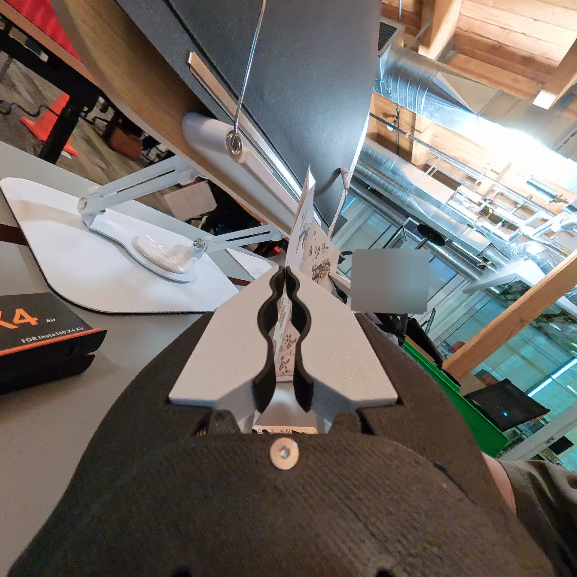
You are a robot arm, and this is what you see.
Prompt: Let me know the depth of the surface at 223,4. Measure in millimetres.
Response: about 110 millimetres

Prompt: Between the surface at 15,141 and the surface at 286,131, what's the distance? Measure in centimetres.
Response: about 265.2 centimetres

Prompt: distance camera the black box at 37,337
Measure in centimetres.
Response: about 10.3 centimetres

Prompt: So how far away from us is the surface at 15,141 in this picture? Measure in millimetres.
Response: about 1727 millimetres

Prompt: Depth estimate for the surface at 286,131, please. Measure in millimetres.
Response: about 181 millimetres

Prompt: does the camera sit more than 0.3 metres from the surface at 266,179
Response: nope

